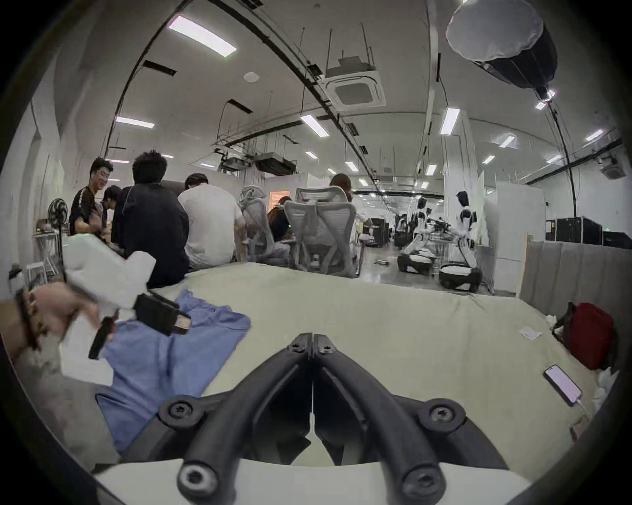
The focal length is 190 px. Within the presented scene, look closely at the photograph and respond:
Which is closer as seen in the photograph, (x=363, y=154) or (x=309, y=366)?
(x=309, y=366)

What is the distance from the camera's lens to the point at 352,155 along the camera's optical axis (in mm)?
6783

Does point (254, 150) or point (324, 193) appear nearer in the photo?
point (324, 193)

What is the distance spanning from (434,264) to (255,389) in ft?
13.61

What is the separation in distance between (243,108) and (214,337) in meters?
6.96

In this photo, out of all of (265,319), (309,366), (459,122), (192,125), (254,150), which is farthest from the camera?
(254,150)

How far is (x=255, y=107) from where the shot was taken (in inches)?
188.66

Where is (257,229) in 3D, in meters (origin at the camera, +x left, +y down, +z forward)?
(0.556, -0.221, 1.708)

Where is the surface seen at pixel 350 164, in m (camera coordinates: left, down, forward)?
(-1.405, -3.664, 7.132)

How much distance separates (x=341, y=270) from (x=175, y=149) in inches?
300.63

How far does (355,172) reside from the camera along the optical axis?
7430mm

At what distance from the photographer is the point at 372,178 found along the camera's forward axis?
7252 mm

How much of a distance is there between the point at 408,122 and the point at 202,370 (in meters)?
7.22

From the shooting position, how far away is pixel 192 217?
1099 mm

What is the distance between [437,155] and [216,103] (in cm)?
760.8

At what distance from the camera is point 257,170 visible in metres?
7.30

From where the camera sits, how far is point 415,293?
84.6 cm

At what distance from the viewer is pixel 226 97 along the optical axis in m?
3.89

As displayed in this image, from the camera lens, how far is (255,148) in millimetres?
6793

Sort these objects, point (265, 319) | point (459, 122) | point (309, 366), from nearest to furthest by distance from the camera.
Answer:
1. point (309, 366)
2. point (265, 319)
3. point (459, 122)

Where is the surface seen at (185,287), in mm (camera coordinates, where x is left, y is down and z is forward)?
(619, 164, 742)

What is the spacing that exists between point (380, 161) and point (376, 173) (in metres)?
0.58

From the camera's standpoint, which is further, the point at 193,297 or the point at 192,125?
the point at 192,125
